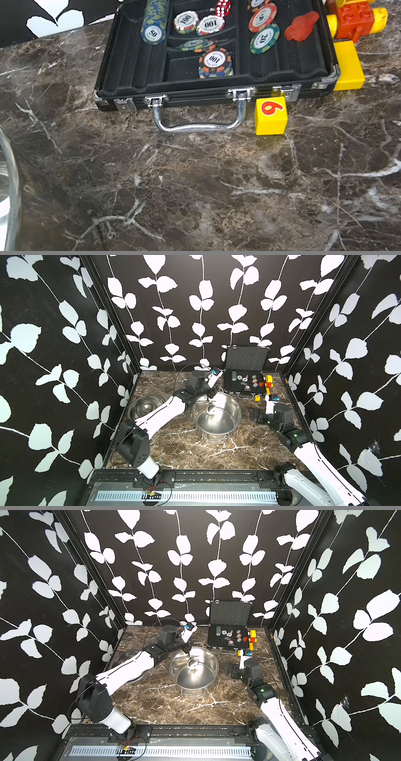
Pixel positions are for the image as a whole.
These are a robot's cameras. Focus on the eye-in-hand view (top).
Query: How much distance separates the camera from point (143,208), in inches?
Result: 11.2 inches
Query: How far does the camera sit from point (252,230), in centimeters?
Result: 27.3 centimeters
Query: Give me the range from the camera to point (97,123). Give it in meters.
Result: 0.354 meters
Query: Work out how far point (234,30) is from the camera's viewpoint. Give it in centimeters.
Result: 39.0 centimeters
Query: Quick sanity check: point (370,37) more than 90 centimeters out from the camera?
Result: nope
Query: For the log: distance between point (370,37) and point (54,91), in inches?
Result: 17.2 inches
